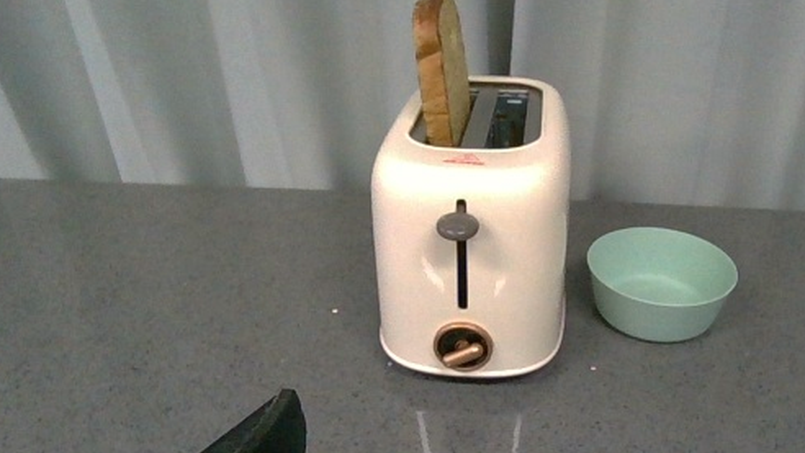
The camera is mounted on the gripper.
Prompt: What's the fingertip-to-target distance if the target is the toaster?
[A] 512 mm
[B] 917 mm
[C] 160 mm
[D] 286 mm
Response: D

